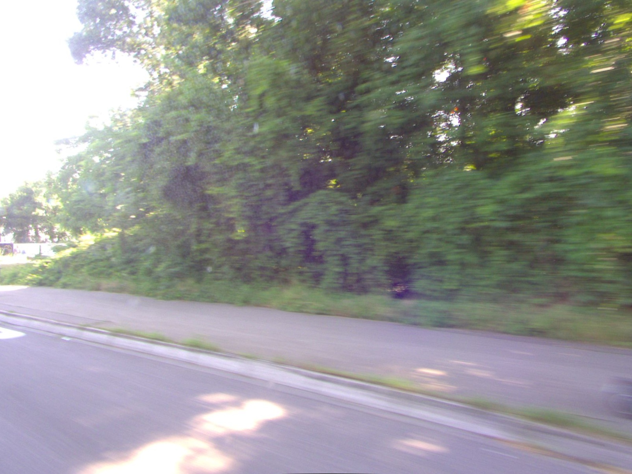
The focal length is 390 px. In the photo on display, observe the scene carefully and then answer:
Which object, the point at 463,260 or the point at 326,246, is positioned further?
the point at 326,246

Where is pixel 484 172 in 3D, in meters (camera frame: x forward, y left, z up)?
(8.74, -3.84, 1.41)

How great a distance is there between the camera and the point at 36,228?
42758mm

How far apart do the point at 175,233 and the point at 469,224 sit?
873cm

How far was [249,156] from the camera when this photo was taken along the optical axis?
1019cm

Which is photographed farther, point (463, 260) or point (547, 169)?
point (463, 260)

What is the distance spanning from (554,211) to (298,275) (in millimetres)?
6142

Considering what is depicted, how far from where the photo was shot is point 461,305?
713 centimetres

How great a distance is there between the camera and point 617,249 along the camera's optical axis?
6.10 m

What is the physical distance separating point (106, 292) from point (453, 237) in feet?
33.8

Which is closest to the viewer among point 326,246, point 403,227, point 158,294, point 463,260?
point 463,260

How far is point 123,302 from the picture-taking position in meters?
9.90

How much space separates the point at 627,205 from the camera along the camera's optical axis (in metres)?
5.71

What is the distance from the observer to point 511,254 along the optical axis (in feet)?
23.1

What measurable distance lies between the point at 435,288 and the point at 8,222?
1917 inches

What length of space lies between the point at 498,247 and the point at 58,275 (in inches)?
598

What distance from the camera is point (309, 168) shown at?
1013 centimetres

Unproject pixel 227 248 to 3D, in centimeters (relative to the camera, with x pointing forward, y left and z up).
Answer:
(1043, 236, -30)

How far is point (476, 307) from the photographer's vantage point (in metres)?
6.70

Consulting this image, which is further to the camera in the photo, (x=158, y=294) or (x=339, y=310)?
(x=158, y=294)

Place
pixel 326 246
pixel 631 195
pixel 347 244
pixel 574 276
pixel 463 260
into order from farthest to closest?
pixel 326 246, pixel 347 244, pixel 463 260, pixel 574 276, pixel 631 195

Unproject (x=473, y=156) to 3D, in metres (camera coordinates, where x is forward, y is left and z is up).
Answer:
(9.12, -3.74, 1.84)

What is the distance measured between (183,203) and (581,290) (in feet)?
30.8
